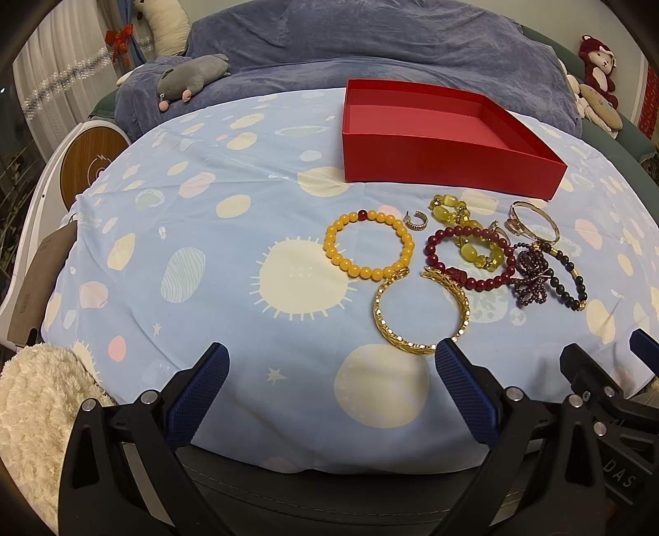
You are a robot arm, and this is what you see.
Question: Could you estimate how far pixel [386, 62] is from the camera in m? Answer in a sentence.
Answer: It's 0.808 m away.

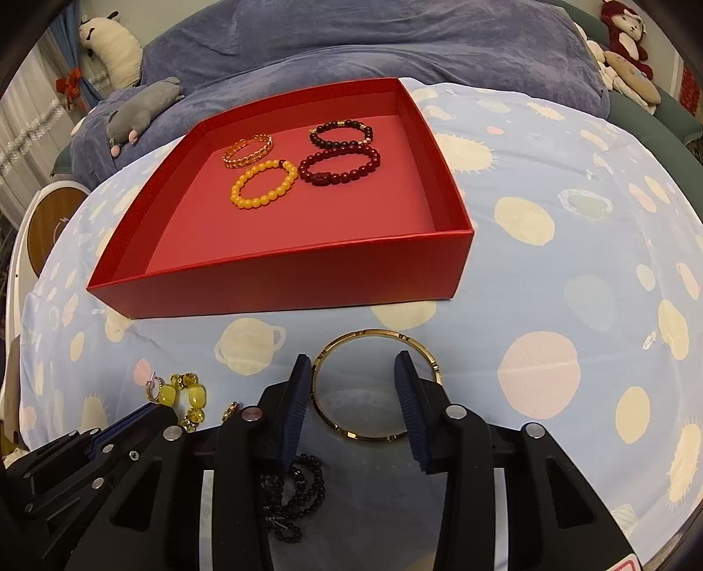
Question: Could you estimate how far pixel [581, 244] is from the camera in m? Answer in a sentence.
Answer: It's 0.137 m away.

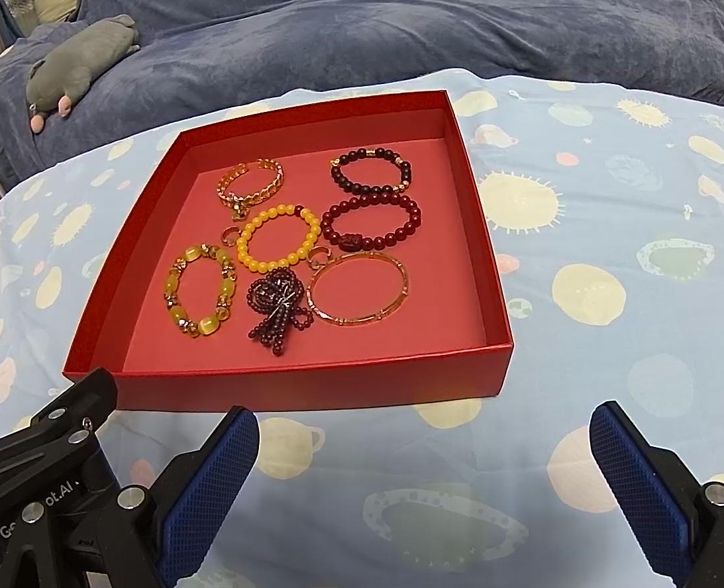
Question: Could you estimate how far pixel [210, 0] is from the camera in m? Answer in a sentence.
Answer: It's 1.008 m away.

